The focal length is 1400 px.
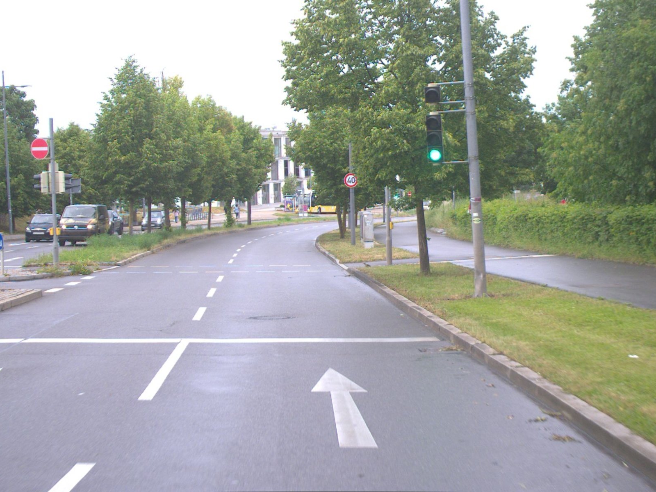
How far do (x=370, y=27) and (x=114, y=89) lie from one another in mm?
32728

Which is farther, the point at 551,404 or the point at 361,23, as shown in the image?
the point at 361,23

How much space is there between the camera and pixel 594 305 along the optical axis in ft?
60.9

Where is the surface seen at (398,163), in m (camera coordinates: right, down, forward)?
(1.46, -1.70, 29.27)

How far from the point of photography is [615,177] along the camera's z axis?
40139mm

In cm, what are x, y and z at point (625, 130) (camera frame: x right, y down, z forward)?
(780, -301, 3688)

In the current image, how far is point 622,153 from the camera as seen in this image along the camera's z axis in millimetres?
37803

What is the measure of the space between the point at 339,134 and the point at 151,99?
1052 cm

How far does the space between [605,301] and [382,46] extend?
1199cm

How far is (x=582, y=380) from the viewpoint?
11.4 metres

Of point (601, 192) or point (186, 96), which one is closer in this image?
point (601, 192)

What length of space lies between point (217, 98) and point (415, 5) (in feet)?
156

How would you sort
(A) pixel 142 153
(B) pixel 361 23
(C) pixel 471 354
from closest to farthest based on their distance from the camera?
(C) pixel 471 354 → (B) pixel 361 23 → (A) pixel 142 153

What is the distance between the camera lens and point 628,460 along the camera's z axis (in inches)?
337

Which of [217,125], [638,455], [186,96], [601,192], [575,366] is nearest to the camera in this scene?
[638,455]

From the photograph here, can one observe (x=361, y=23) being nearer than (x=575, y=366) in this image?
No

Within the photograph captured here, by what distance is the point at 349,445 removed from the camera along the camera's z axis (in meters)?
8.96

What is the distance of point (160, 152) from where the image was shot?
58.9m

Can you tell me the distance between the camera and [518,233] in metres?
48.9

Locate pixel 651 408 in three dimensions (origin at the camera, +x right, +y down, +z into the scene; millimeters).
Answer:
(2216, 1103, 9620)

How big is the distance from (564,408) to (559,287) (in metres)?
12.4

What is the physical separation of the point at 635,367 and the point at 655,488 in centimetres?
462

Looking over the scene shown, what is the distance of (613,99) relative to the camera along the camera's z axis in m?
38.4
